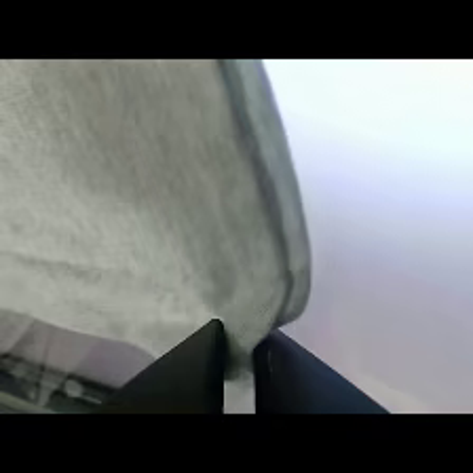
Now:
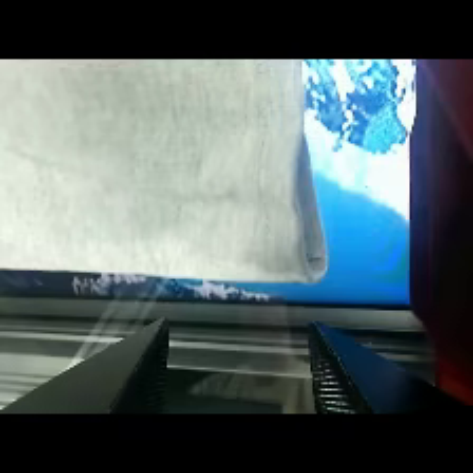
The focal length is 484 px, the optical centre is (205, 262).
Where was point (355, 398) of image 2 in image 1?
on the gripper
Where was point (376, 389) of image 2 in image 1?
on the gripper
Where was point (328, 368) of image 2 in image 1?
on the gripper
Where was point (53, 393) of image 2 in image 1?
on the gripper
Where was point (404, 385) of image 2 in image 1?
on the gripper
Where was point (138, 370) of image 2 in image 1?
on the gripper
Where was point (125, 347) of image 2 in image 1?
on the gripper
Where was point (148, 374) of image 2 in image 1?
on the gripper
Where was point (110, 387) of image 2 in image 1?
on the gripper
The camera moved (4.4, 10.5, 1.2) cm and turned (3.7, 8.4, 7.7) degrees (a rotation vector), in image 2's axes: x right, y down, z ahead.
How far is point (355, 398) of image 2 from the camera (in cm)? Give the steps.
In image 1: it moves with the camera, so can't triangulate
Depth ≈ 12.6 cm
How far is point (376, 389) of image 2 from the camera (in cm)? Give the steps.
In image 1: it moves with the camera, so can't triangulate
Depth ≈ 11.5 cm
